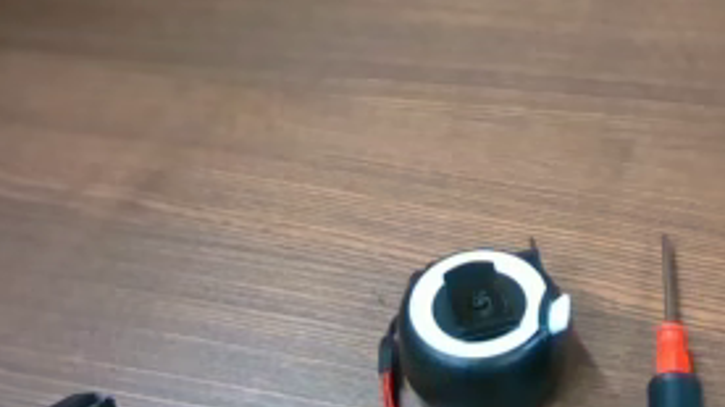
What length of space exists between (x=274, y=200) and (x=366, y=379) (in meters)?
0.108

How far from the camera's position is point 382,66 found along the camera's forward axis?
17.72 inches

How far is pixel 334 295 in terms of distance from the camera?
0.335 meters

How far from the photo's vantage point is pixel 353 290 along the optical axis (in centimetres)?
33.5

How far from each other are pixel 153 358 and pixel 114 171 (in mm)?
121

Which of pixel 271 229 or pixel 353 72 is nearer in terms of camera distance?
pixel 271 229

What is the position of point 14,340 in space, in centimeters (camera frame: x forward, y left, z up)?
(34.9, 12.4, -4.9)

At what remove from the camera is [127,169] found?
420mm

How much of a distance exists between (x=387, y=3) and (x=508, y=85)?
0.116 metres

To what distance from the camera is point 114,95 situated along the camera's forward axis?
471mm

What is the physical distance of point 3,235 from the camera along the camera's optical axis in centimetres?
39.9

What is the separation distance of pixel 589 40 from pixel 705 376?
0.219 metres

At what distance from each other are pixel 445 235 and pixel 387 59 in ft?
0.465

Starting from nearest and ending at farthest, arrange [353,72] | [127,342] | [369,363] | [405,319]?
1. [405,319]
2. [369,363]
3. [127,342]
4. [353,72]

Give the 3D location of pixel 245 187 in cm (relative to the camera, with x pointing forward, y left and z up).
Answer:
(39.5, 4.9, 0.8)

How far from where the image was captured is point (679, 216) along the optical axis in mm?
331

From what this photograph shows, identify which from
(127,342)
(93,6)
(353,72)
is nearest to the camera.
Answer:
(127,342)

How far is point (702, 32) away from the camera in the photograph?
1.402ft

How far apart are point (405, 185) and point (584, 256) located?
0.292 ft

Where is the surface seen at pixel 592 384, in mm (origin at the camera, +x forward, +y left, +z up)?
(282, -77, -61)

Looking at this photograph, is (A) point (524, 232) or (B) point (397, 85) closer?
(A) point (524, 232)

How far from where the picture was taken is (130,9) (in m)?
0.546

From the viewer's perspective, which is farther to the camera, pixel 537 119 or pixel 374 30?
pixel 374 30
